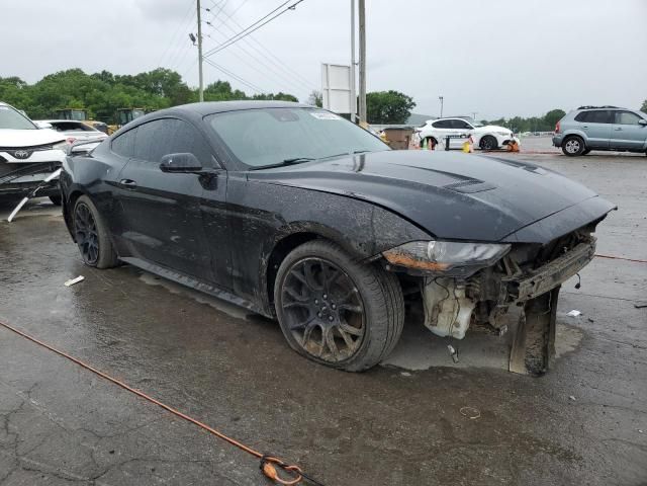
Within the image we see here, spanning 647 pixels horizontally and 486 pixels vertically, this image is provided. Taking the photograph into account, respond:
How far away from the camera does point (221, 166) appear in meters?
3.48

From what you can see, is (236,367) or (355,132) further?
(355,132)

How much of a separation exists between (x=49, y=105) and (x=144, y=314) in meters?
76.6

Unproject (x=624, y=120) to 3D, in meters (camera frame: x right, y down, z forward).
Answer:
(9.49, -3.84, 16.69)

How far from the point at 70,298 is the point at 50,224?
3783mm

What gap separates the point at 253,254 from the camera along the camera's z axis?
326cm

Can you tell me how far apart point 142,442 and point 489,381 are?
1.81m

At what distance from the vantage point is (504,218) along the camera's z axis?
2580 millimetres

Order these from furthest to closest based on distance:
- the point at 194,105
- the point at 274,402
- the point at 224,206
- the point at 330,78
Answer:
the point at 330,78
the point at 194,105
the point at 224,206
the point at 274,402

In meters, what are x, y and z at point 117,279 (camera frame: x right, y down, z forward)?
(-1.87, 0.34, 4.82)

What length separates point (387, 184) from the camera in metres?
2.83

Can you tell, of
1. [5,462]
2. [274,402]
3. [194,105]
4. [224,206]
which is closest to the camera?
[5,462]

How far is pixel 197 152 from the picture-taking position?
12.1 feet

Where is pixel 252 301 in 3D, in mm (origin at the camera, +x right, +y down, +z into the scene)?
(-459, 375, 3408)

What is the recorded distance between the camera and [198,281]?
3811mm

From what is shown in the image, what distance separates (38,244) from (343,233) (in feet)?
16.6

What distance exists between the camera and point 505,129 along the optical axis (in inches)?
874

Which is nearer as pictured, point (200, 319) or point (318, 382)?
point (318, 382)

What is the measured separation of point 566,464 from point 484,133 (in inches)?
837

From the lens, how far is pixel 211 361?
126 inches

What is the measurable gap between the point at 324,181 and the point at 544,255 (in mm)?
1287

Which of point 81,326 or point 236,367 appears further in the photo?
point 81,326

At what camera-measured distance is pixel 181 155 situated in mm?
3479
